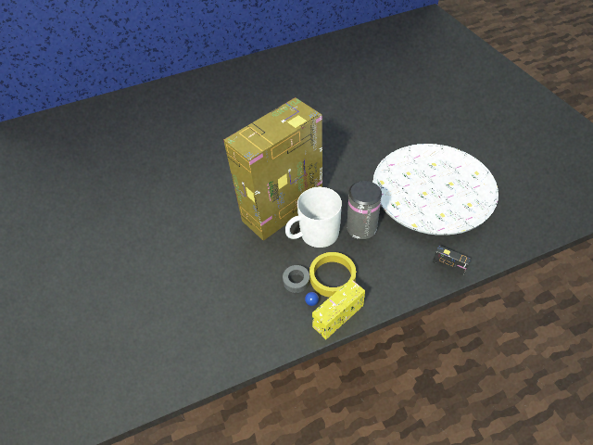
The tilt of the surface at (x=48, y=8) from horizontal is 90 deg.
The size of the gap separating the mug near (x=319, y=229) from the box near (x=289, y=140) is 0.023 m.
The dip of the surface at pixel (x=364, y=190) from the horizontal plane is 0 deg.
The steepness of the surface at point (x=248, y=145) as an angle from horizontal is 0 deg.
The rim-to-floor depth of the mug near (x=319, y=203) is 0.094 m.
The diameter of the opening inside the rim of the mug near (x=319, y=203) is 0.088 m.
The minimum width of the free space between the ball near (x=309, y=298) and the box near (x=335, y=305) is 0.026 m.
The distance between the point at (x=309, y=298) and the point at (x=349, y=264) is 0.112 m.
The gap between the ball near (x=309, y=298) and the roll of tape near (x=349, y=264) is 0.011 m.
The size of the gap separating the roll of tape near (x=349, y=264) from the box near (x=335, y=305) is 0.006 m.
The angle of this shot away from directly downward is 39 deg.
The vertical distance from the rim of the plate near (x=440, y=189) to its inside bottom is 0.025 m.
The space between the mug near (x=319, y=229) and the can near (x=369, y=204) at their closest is 0.015 m.
